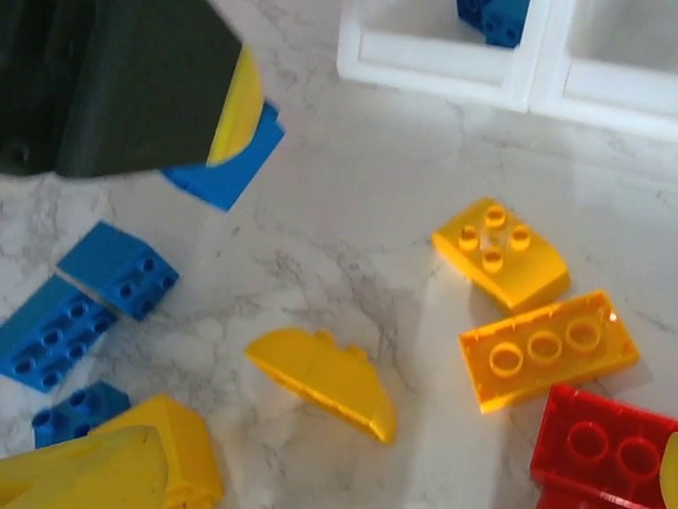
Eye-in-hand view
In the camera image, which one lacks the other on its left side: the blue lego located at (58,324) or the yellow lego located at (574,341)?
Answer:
The blue lego
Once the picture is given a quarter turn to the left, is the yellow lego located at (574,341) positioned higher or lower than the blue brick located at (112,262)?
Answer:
Higher
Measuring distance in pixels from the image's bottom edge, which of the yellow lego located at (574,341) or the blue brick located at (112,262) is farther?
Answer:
The blue brick
